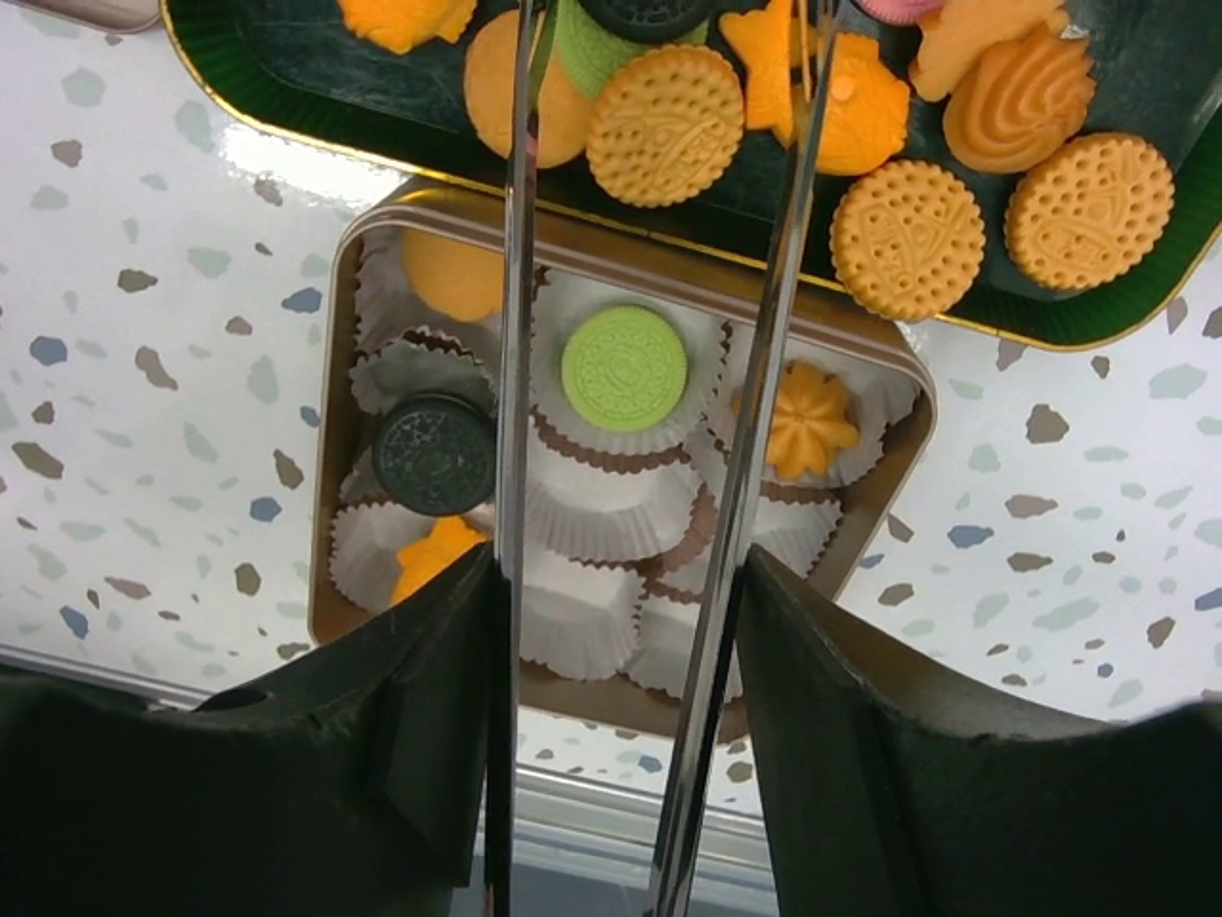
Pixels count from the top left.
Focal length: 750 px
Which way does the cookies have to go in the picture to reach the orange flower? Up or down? down
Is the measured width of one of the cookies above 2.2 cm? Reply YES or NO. YES
